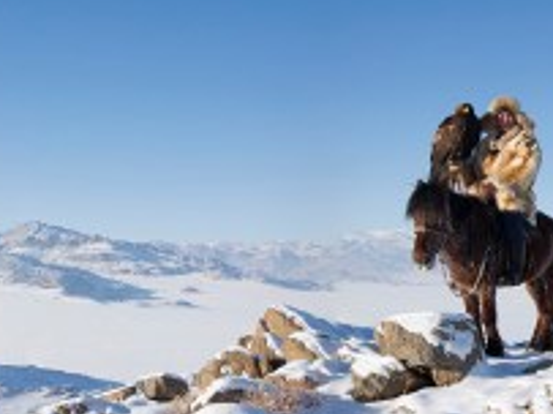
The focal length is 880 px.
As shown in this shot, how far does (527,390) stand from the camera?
920 cm

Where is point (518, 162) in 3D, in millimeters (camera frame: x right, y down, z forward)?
(3014, -488, 11733)

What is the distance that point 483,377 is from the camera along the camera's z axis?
10.1m

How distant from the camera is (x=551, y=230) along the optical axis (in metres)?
12.2

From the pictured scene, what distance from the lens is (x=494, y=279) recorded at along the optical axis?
36.4 feet

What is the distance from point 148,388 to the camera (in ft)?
35.6

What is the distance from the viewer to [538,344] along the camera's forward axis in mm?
12122

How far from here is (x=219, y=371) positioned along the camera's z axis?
11544 mm

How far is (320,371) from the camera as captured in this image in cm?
1057

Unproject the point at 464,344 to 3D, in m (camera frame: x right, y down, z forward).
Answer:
(2.10, 1.64, 10.23)

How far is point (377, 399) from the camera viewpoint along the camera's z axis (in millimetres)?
9758
